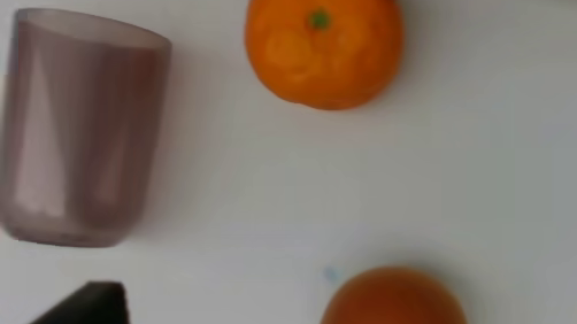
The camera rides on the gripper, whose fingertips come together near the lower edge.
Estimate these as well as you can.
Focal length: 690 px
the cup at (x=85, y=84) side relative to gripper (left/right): left
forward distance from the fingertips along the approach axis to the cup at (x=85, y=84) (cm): 18.7
